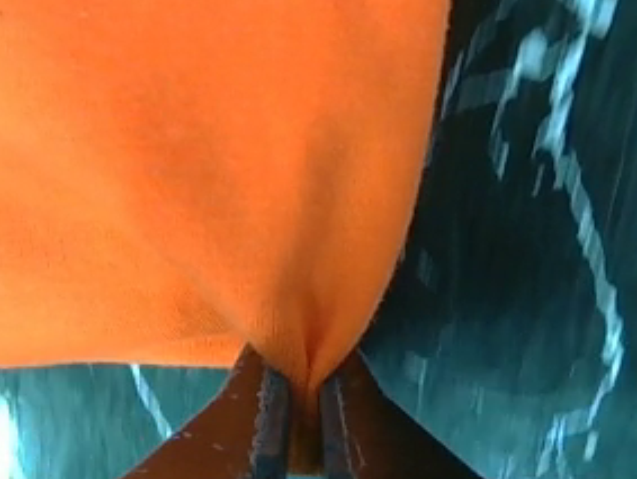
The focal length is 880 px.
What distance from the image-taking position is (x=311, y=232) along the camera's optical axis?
5.38 inches

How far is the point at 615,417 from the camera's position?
0.144 meters

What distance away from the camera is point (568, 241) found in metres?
0.135

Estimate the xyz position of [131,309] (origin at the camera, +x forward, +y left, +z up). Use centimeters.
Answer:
(15.2, 3.2, -1.2)

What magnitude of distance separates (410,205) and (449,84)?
0.019 meters

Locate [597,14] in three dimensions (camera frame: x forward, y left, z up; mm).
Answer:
(122, -39, 31)

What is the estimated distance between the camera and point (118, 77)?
0.443 ft

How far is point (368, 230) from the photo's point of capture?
135 mm

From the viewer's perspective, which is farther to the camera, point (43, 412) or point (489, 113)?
point (43, 412)

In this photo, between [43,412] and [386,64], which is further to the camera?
[43,412]

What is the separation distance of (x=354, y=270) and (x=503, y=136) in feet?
0.100

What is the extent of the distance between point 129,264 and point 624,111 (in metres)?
0.082

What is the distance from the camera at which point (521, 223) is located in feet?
0.446

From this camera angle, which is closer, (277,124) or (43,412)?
(277,124)

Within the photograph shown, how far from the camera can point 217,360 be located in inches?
6.06

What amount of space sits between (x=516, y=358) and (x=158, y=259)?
0.061 m

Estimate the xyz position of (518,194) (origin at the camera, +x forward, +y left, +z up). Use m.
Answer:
(0.134, -0.030, 0.007)

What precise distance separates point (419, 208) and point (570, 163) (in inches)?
0.94

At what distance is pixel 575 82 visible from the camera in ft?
0.413

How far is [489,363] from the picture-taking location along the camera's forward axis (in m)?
0.146
